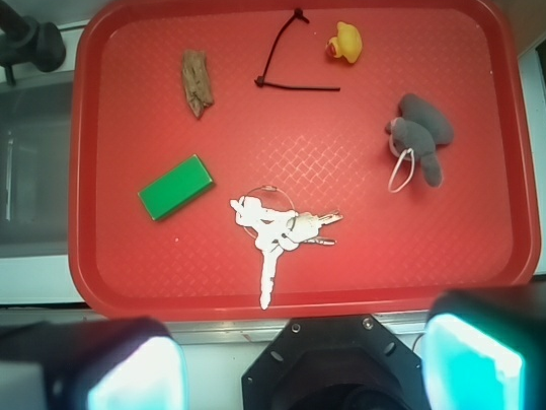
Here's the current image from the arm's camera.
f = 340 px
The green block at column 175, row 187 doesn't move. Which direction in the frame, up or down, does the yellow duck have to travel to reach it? Down.
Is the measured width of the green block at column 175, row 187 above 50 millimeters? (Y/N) N.
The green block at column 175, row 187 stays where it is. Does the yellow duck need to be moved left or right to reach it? Left.
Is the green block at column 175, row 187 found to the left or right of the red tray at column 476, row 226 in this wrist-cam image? Left.
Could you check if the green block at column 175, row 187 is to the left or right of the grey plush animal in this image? Left.
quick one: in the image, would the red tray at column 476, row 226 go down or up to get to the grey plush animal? Up.
